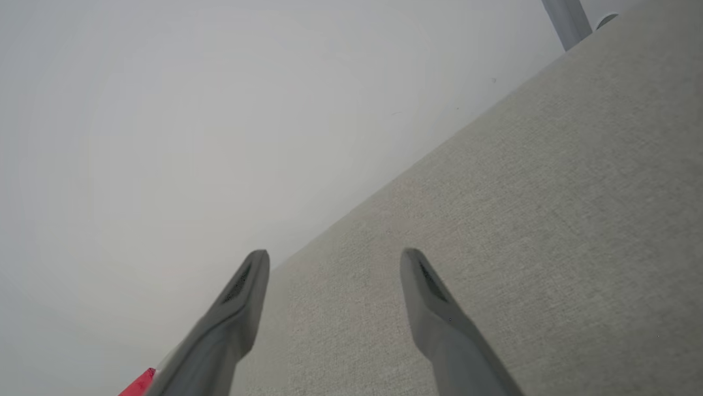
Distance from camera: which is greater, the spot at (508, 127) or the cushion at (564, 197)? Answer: The spot at (508, 127) is farther.
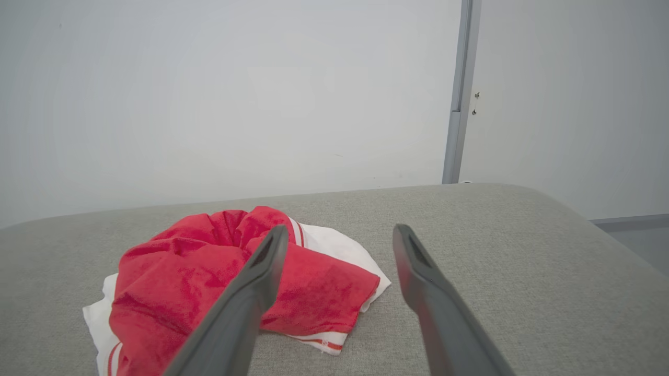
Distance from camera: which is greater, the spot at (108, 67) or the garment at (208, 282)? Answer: The spot at (108, 67) is farther.
